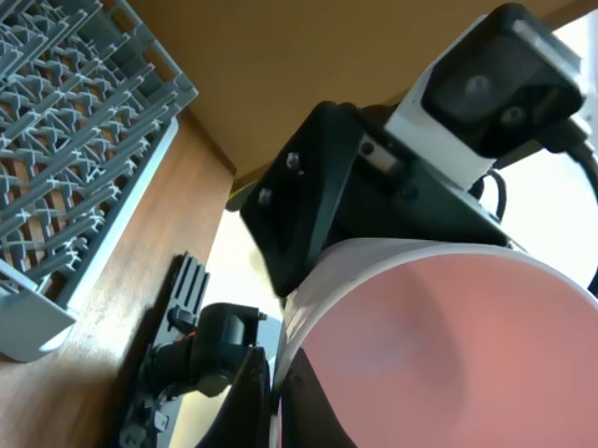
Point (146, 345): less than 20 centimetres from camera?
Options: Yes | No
No
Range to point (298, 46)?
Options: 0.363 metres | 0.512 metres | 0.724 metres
0.724 metres
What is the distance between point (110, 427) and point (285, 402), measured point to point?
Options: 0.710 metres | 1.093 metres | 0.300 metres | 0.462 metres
0.462 metres
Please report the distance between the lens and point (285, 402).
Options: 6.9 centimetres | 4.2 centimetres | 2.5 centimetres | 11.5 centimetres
6.9 centimetres
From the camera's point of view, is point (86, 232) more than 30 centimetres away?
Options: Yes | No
Yes
